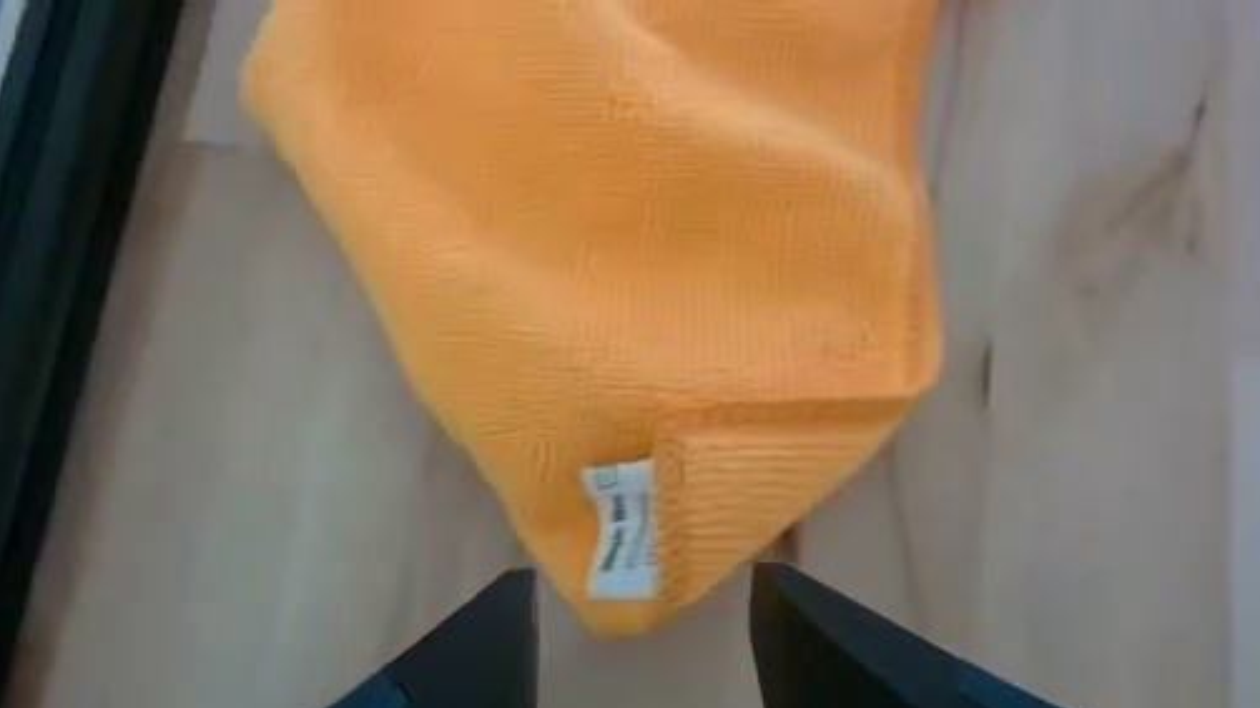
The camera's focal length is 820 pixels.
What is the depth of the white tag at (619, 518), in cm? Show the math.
Physical size ~ 2.2 cm
Opposite edges: (617, 466), (623, 597)
Size in pixels = sqrt((623 - 617)**2 + (597 - 466)**2) = 131 px
Distance = focal length * physical size / size in pixels = 820 * 2.2 / 131 = 13.8 cm
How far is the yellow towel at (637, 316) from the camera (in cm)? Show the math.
Physical size ~ 10.1 cm
Opposite edges: (382, 316), (934, 316)
Size in pixels = 934 - 382 = 552 px
Distance = focal length * physical size / size in pixels = 820 * 10.1 / 552 = 15.0 cm
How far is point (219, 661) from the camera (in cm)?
15.7
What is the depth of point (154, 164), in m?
0.180
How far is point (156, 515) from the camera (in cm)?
16.4
